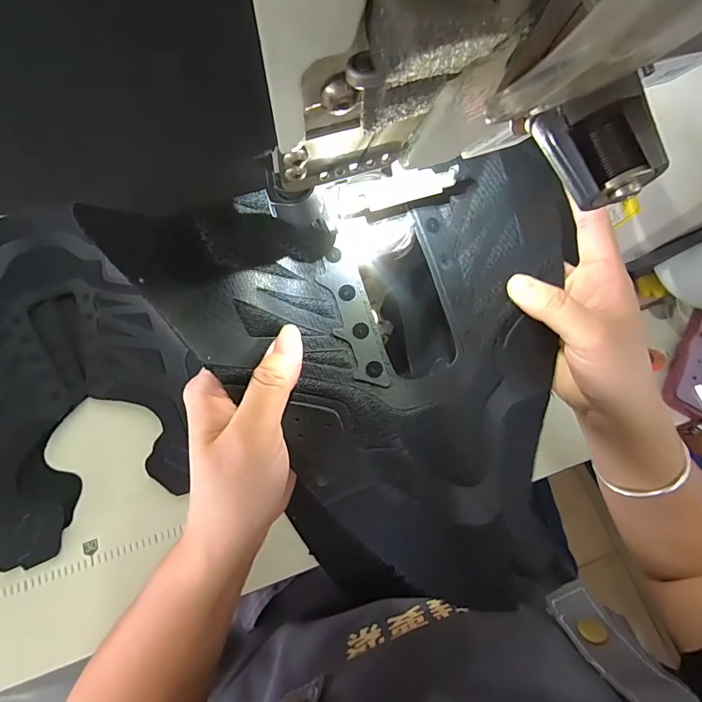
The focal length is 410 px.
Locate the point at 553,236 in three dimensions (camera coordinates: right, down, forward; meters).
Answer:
(0.124, -0.070, 0.243)

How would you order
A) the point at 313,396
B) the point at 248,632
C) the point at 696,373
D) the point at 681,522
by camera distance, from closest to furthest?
the point at 313,396, the point at 681,522, the point at 696,373, the point at 248,632

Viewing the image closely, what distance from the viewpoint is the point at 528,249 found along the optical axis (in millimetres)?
242

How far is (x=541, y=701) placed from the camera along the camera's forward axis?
0.687 feet

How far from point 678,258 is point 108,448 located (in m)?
0.522

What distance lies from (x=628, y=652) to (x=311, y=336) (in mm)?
247

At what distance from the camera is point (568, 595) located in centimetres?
26.0

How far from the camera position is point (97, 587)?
33.7 centimetres

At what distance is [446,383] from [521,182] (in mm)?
130

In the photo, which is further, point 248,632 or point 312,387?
point 248,632

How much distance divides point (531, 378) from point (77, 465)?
37.2cm

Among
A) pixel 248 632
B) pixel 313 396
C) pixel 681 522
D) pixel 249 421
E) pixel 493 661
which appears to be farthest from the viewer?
pixel 248 632

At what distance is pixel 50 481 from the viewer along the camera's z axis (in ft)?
1.162

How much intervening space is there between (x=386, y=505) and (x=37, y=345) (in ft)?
1.207

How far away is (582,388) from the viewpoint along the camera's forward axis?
234 millimetres

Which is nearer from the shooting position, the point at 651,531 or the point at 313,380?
the point at 313,380

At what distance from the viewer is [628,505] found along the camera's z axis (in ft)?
1.006

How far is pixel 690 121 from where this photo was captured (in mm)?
261

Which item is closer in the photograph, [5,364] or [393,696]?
[393,696]

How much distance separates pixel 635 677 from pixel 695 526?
0.139m

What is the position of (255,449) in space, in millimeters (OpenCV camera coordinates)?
(-42, 43, 184)

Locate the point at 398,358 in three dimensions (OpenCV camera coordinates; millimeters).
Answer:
(44, 7, 374)

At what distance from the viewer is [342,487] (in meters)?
0.202
